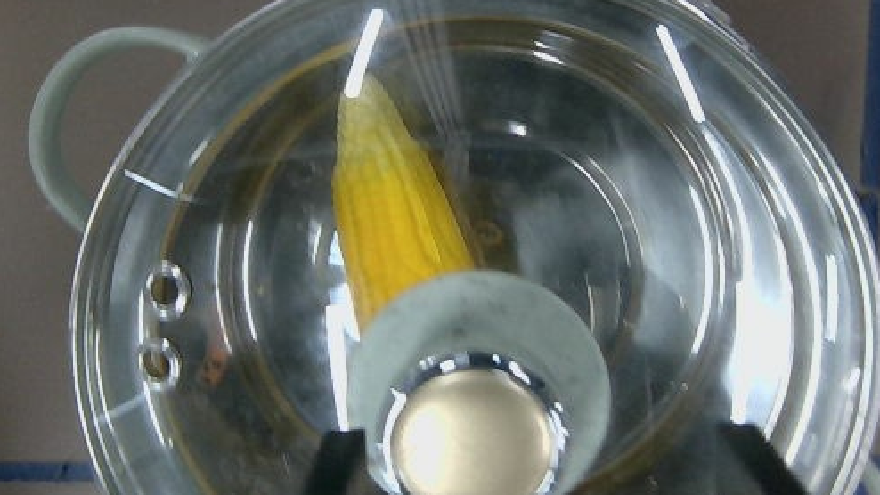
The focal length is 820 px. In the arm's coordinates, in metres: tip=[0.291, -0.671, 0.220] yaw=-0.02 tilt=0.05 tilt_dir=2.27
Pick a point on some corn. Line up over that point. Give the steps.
Corn: pixel (399, 232)
Going straight down, the gripper lands at: (535, 418)
Error right in the picture ≈ -0.045 m
Error up in the picture ≈ 0.028 m
Picture right, in the arm's axes = (cos(yaw), sin(yaw)) = (cos(-0.02), sin(-0.02)) = (1.000, -0.020)
Picture up, in the arm's axes = (-sin(yaw), cos(yaw)) = (0.020, 1.000)
Move = error right × picture right + error up × picture up = -0.045 × (1.000, -0.020) + 0.028 × (0.020, 1.000) = (-0.044, 0.029) m
New position = tip + move = (0.291, -0.671) + (-0.044, 0.029) = (0.247, -0.642) m
Length of the move = √((-0.044)² + 0.029²) = 0.053 m
Lined up to begin with (within 0.02 m)? 0.053 ≥ 0.02, so no
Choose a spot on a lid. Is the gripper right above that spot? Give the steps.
Lid: pixel (519, 170)
Going straight down, the gripper lands at: (535, 418)
Error right in the picture ≈ -0.001 m
Error up in the picture ≈ 0.047 m
Picture right, in the arm's axes = (cos(yaw), sin(yaw)) = (cos(-0.02), sin(-0.02)) = (1.000, -0.020)
Picture up, in the arm's axes = (-sin(yaw), cos(yaw)) = (0.020, 1.000)
Move = error right × picture right + error up × picture up = -0.001 × (1.000, -0.020) + 0.047 × (0.020, 1.000) = (0.000, 0.047) m
New position = tip + move = (0.291, -0.671) + (0.000, 0.047) = (0.291, -0.624) m
Length of the move = √(0.000² + 0.047²) = 0.047 m
Lined up (within 0.02 m)? 0.047 ≥ 0.02, so no
